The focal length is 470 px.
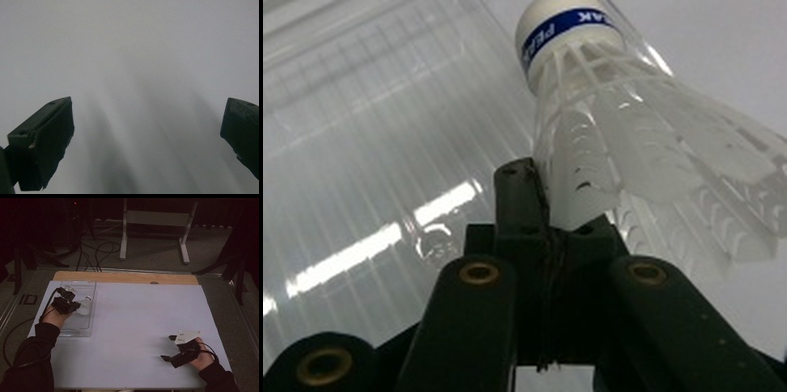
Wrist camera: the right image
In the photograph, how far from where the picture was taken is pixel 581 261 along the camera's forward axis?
8.3 centimetres

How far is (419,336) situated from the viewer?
60 millimetres

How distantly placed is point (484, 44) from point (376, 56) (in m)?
0.05

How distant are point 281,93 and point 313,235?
0.07 meters

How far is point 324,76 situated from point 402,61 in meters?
0.04

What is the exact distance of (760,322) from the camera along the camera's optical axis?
0.18 meters

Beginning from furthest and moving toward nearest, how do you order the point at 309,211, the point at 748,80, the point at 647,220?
1. the point at 748,80
2. the point at 309,211
3. the point at 647,220

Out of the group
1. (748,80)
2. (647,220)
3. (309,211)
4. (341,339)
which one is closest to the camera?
(341,339)

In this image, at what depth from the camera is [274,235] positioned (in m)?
0.19

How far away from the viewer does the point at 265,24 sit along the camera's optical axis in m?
0.22

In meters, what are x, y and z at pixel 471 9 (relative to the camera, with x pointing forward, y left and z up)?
(0.220, 0.026, 0.089)

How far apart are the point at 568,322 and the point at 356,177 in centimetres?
13.9

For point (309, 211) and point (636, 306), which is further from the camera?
point (309, 211)

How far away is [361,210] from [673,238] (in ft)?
0.43

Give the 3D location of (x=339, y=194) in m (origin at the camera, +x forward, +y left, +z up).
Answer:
(0.192, 0.078, 0.000)

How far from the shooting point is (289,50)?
0.696 feet

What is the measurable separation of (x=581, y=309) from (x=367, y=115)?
154 mm

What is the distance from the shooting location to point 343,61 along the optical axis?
211 mm

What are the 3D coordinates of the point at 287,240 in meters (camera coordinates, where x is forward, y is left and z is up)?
(0.186, 0.097, -0.018)

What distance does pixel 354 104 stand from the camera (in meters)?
0.20

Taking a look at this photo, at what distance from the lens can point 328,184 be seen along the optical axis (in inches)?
7.60

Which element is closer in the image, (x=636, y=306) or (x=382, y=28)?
(x=636, y=306)
